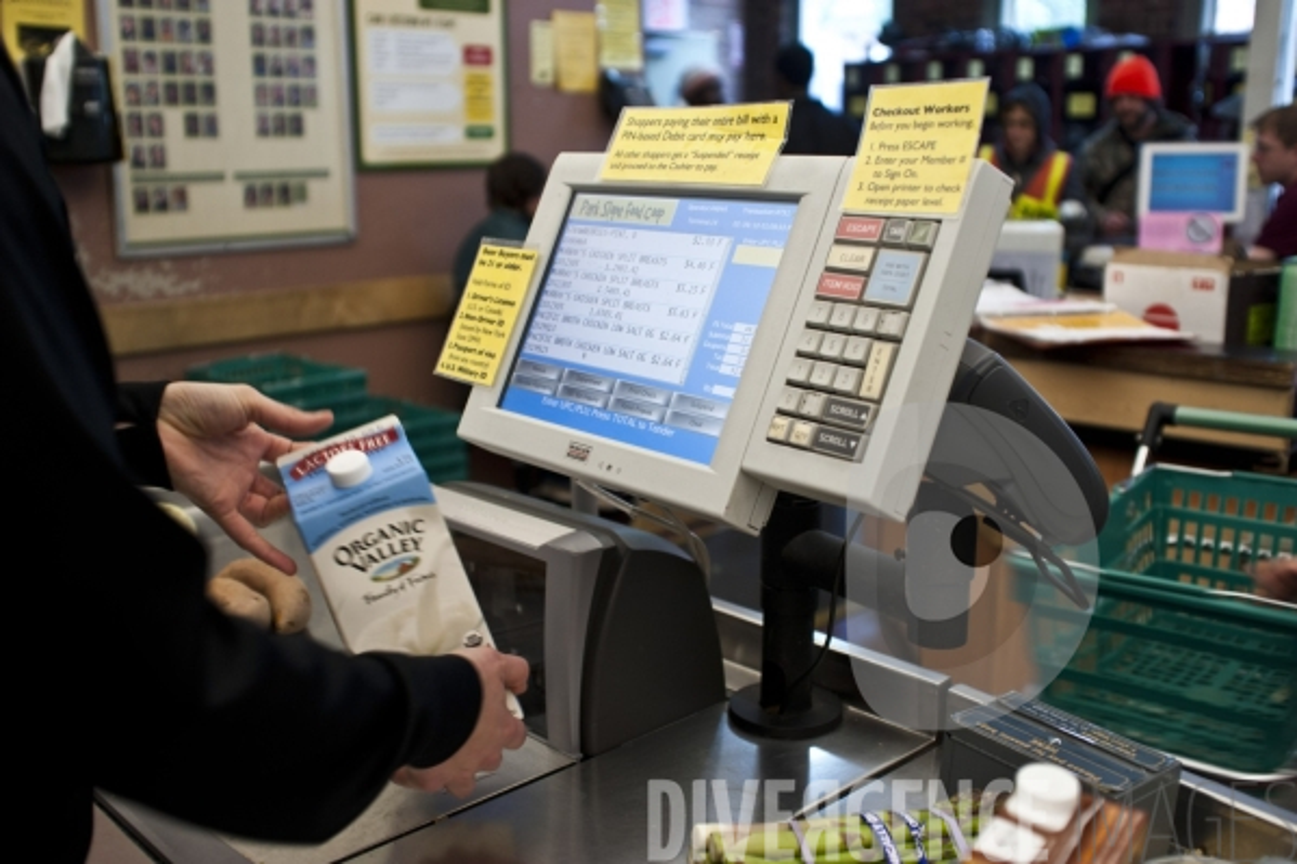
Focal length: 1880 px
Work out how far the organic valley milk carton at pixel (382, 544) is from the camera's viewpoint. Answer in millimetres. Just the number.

1421

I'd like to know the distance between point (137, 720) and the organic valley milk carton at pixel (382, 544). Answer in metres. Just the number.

0.331

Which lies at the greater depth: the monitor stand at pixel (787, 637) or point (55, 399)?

monitor stand at pixel (787, 637)

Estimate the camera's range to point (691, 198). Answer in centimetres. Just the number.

150.9

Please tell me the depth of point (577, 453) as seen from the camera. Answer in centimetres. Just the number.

150.5

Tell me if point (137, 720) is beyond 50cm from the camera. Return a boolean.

true

